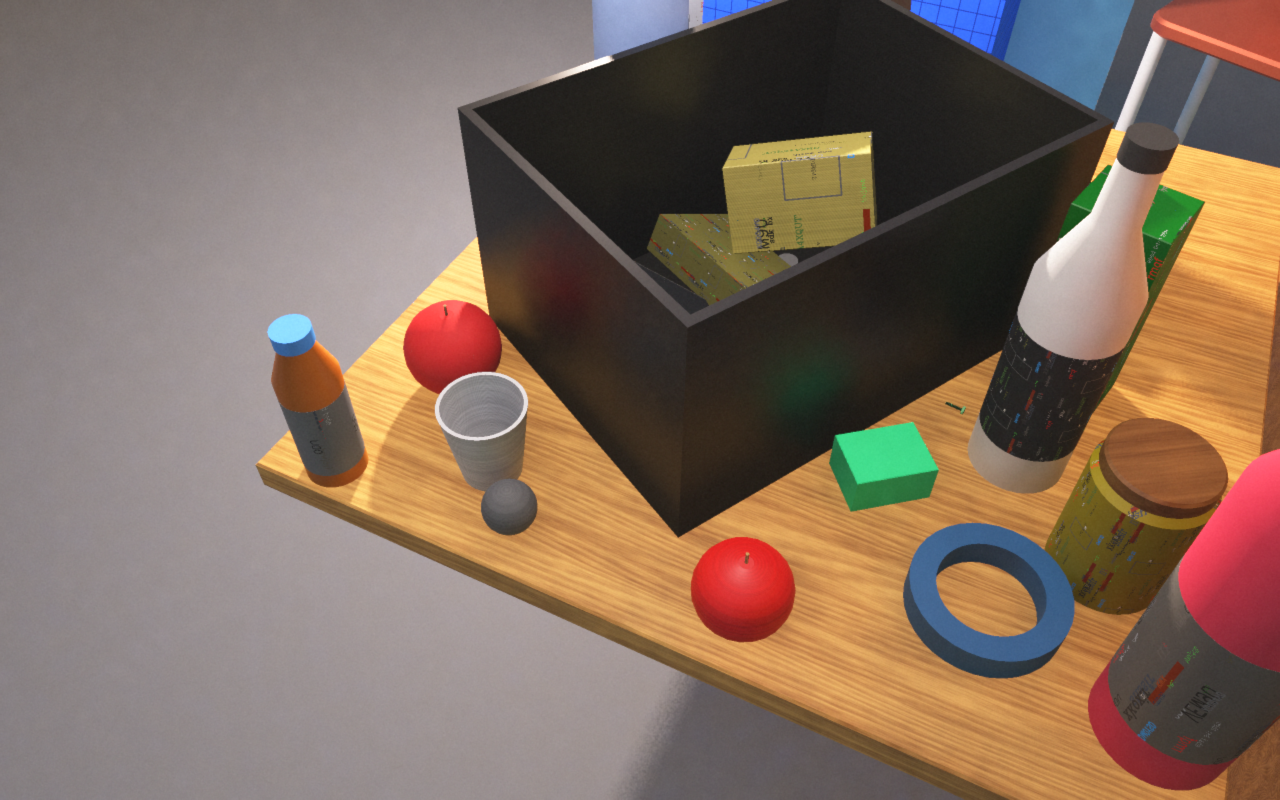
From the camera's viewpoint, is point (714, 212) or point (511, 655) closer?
point (714, 212)

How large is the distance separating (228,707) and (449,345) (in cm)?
86.7

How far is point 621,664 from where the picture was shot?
1.446m

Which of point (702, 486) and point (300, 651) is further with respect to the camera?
point (300, 651)

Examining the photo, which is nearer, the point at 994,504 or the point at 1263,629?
the point at 1263,629

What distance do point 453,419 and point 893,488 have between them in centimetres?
34.5

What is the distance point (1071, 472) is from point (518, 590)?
0.451 m

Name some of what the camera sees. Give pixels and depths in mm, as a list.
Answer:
- jar (1136, 513): 642 mm

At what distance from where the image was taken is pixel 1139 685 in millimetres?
602

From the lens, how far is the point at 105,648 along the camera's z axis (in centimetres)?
146.5

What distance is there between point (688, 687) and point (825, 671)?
2.512 feet

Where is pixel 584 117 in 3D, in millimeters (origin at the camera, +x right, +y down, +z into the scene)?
(-47, -237, 840)

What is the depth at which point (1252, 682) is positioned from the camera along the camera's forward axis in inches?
21.01

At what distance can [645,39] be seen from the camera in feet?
2.914

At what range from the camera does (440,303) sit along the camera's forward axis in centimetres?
84.0

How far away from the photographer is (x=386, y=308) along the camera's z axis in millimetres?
1965

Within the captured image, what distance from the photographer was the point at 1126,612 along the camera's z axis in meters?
0.711

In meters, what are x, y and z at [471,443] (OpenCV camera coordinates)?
(-0.124, 0.032, 0.738)
